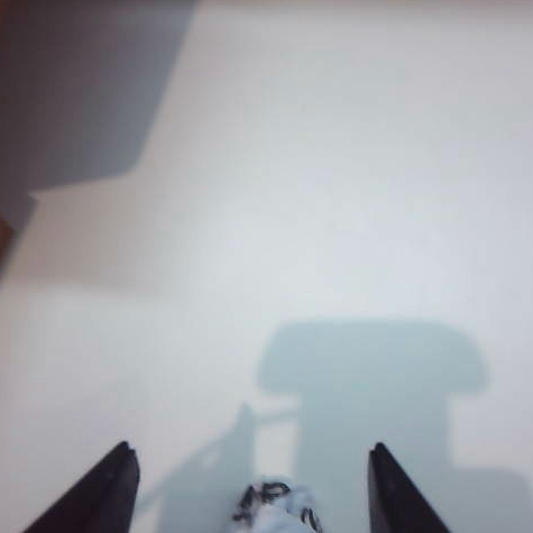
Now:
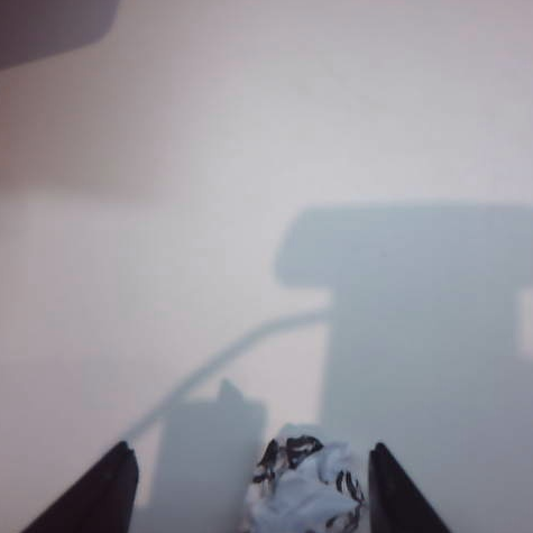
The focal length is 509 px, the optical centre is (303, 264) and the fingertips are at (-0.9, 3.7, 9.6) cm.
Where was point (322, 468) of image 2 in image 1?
[290, 505]
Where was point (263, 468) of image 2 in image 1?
[241, 508]
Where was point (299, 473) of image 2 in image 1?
[272, 507]
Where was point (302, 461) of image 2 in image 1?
[273, 501]
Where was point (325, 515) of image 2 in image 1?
out of view
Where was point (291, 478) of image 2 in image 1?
[266, 510]
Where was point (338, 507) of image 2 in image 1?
out of view
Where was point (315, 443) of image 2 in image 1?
[284, 488]
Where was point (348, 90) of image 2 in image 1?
[321, 222]
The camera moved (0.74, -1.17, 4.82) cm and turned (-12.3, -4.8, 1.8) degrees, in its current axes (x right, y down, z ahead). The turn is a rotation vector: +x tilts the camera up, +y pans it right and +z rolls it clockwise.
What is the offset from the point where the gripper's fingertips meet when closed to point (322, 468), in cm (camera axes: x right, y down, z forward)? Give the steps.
Match in image 1: (290, 505)
Lens distortion: small
Without the rotation = (290, 505) rotated by (12.3, 4.8, -1.8) degrees = (338, 382)
Parallax in y = 382 - 468 = -86 px
Pixels from centre = 382 - 264 = 118 px
Depth = (focal length * move down - pixels from centre * move ahead) / parallax = (509 * (-1.17) - 118 * 4.82) / (-86) = (-595.53 - 568.76) / (-86) = -1164.29 / (-86) = 13.5 cm
Right of the camera = (x - centre x) * depth / focal length = (322 - 303) * 13.5 / 509 = 0.5 cm
Down from the camera = (y - centre y) * depth / focal length = (468 - 264) * 13.5 / 509 = 5.4 cm
From the fingertips = (right, down, depth) - fingertips = (0.5, 5.4, 13.5) - (-0.9, 3.7, 9.6) = (1.4, 1.7, 3.9) cm
If I closed now, would that point be between the fingertips? no
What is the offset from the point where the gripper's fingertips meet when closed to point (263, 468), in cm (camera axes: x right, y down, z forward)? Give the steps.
Match in image 1: (241, 508)
Lens distortion: small
Without the rotation = (241, 508) rotated by (12.3, 4.8, -1.8) degrees = (292, 384)
Parallax in y = 384 - 468 = -84 px
Pixels from centre = 384 - 264 = 120 px
Depth = (focal length * move down - pixels from centre * move ahead) / parallax = (509 * (-1.17) - 120 * 4.82) / (-84) = (-595.53 - 578.4) / (-84) = -1173.93 / (-84) = 14.0 cm
Right of the camera = (x - centre x) * depth / focal length = (263 - 303) * 14.0 / 509 = -1.1 cm
Down from the camera = (y - centre y) * depth / focal length = (468 - 264) * 14.0 / 509 = 5.6 cm
From the fingertips = (right, down, depth) - fingertips = (-1.1, 5.6, 14.0) - (-0.9, 3.7, 9.6) = (-0.2, 1.9, 4.4) cm
If I closed now, would that point be between the fingertips? no
